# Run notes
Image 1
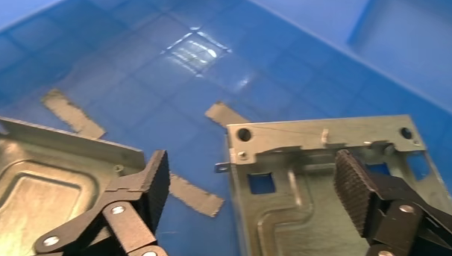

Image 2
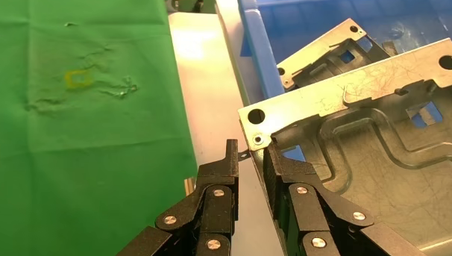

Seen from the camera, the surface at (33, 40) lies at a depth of 23.9 inches.
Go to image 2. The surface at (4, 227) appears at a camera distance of 17.7 inches.
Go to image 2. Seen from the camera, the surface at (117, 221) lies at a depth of 19.2 inches.
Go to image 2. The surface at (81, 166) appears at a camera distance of 20.3 inches.
